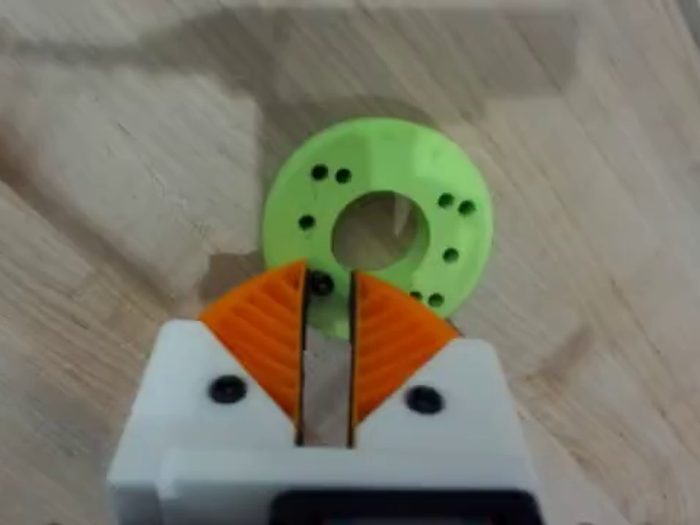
Operator: Which of the surface at (340, 393) and the surface at (341, 271) is at the greater distance from the camera?
A. the surface at (340, 393) B. the surface at (341, 271)
Robot: A
Operator: Report the depth value at the surface at (178, 51).
A. 10.6 cm B. 33.6 cm C. 59.7 cm D. 18.9 cm
Robot: D
Operator: Which one's further back, the surface at (333, 83) or the surface at (636, 177)?
A. the surface at (333, 83) B. the surface at (636, 177)
Robot: B
